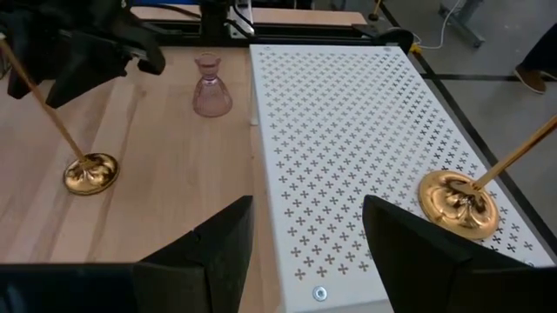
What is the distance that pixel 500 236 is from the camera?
0.752 ft

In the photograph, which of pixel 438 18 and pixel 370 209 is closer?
pixel 370 209

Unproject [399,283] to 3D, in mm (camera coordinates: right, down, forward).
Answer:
(34, 36, 80)

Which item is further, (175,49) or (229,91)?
(175,49)

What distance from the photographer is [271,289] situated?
1.035 ft

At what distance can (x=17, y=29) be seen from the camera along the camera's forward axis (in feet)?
0.881

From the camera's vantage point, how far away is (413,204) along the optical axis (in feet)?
0.793

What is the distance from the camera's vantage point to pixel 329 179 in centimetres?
24.8

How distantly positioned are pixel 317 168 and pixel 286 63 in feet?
0.525

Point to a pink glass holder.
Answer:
(211,87)

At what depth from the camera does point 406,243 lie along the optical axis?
0.247 feet

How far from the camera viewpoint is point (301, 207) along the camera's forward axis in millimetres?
229

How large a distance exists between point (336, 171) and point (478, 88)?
236.9 cm

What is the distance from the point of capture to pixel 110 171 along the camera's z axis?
1.248 feet

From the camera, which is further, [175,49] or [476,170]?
[175,49]

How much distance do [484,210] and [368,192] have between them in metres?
0.095

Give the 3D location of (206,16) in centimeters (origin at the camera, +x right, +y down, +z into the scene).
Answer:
(-14.8, -28.6, 56.4)

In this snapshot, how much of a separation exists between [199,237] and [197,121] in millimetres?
419
